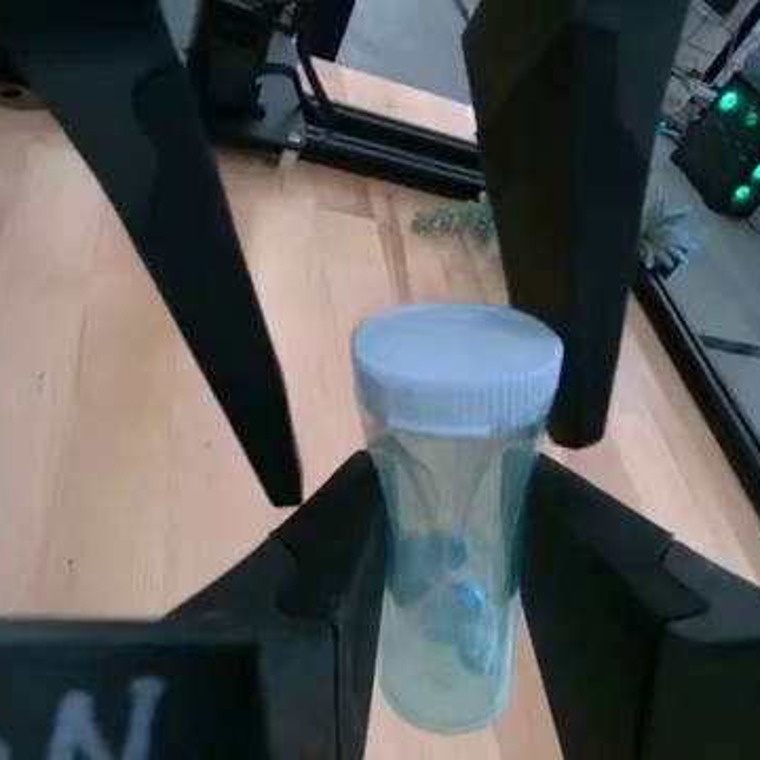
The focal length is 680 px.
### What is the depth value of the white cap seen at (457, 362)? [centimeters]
roughly 8.2cm

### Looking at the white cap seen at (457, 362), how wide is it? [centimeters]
roughly 2.5cm

